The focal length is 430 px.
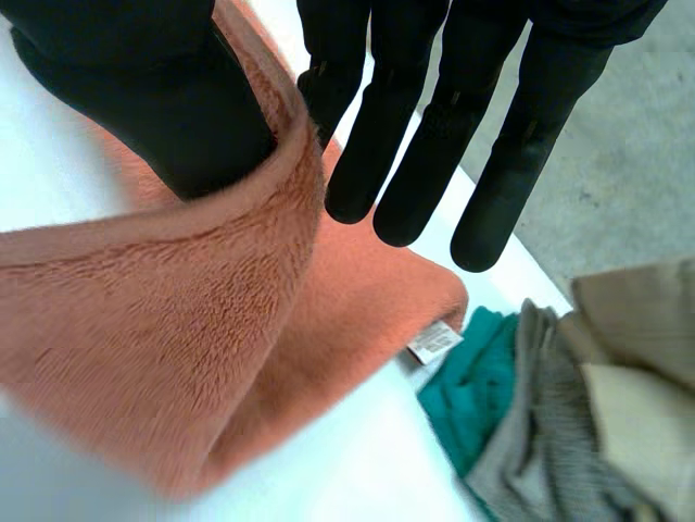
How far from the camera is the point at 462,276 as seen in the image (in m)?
0.449

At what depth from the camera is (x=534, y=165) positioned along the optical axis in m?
0.120

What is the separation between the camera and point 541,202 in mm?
611

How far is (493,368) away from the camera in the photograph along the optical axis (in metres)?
0.293

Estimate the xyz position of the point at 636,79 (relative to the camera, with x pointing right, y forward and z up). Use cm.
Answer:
(35.4, 51.1, 21.4)

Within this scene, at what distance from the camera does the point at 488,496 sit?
0.850 feet

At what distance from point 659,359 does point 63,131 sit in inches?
14.01

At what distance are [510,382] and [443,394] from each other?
0.149ft

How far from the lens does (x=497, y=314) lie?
425 mm

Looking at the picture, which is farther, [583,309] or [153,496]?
[583,309]

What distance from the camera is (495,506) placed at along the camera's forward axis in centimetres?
25.7

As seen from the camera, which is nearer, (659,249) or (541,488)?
(541,488)

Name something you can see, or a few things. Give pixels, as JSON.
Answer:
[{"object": "small white label", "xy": [434, 343]}]

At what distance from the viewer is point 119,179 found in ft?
0.815

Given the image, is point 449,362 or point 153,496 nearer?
point 153,496

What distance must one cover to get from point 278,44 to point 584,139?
0.407 m

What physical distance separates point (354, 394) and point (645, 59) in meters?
0.528

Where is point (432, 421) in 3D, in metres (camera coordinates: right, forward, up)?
(0.062, 0.296, -0.114)
